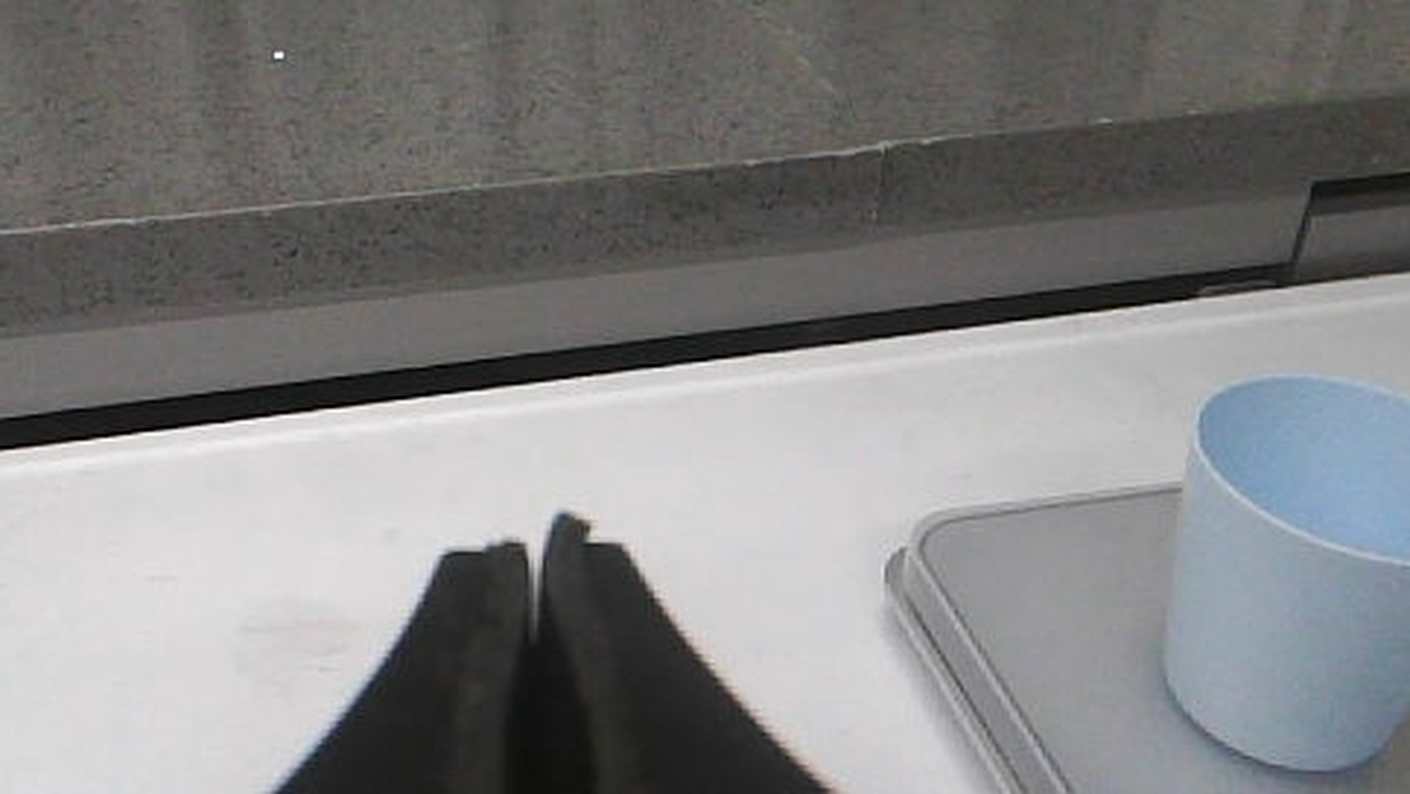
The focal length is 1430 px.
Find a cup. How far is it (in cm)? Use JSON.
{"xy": [1318, 570], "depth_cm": 33.5}
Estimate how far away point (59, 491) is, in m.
0.537
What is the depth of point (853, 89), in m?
0.631
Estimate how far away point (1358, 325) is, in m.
0.641
